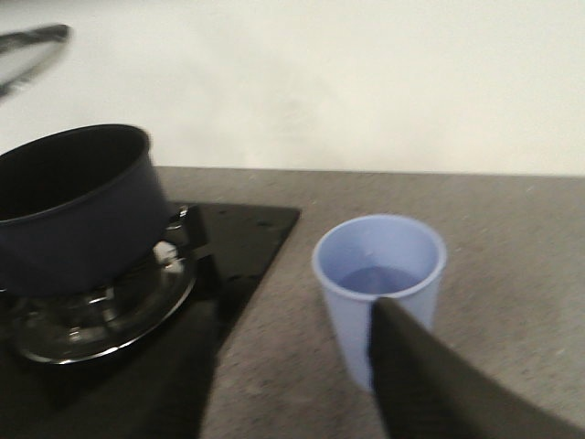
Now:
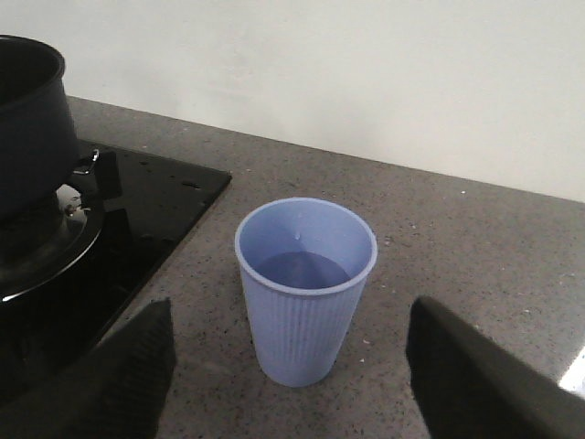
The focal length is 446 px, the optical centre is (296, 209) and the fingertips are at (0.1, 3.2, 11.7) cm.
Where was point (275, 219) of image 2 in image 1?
[346, 238]
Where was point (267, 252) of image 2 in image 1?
[344, 270]
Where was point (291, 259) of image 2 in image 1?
[366, 274]
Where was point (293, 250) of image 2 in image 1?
[367, 265]
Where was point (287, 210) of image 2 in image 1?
[355, 229]
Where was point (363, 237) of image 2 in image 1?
[429, 242]
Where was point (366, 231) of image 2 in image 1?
[431, 236]
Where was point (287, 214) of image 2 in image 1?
[356, 233]
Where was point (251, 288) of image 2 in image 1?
[335, 304]
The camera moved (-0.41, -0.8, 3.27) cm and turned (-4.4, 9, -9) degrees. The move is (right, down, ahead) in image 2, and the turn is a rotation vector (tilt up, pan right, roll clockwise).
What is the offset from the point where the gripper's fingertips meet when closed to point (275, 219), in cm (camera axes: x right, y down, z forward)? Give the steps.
Match in image 1: (346, 238)
Lens distortion: small, but the shift is too small to rely on once the turn is undone
Estimated depth ≈ 29.1 cm
Right of the camera = (x - centre x) * depth / focal length = (275 - 296) * 29.1 / 446 = -1.4 cm
Down from the camera = (y - centre y) * depth / focal length = (219 - 209) * 29.1 / 446 = 0.7 cm
From the fingertips = (right, down, depth) - fingertips = (-1.4, 0.7, 29.1) - (0.1, 3.2, 11.7) = (-1.5, -2.5, 17.4) cm
Between the fingers? no
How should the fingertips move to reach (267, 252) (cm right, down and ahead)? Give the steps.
Match in image 1: (344, 270)
Lens distortion: small
Corrected for the turn = (344, 270) rotated by (4.4, -9, 9) degrees = (267, 237)
Shift in y = 237 - 252 = -15 px
Pixels from centre = 237 - 209 = 28 px
Depth = (focal length * move down - pixels from centre * move ahead) / shift = (446 * (-0.8) - 28 * 3.27) / (-15) = (-356.8 - 91.56) / (-15) = -448.36 / (-15) = 29.9 cm
Right of the camera = (x - centre x) * depth / focal length = (267 - 296) * 29.9 / 446 = -1.9 cm
Down from the camera = (y - centre y) * depth / focal length = (252 - 209) * 29.9 / 446 = 2.9 cm
From the fingertips = (right, down, depth) - fingertips = (-1.9, 2.9, 29.9) - (0.1, 3.2, 11.7) = (-2.0, -0.3, 18.2) cm
Between the fingers? no
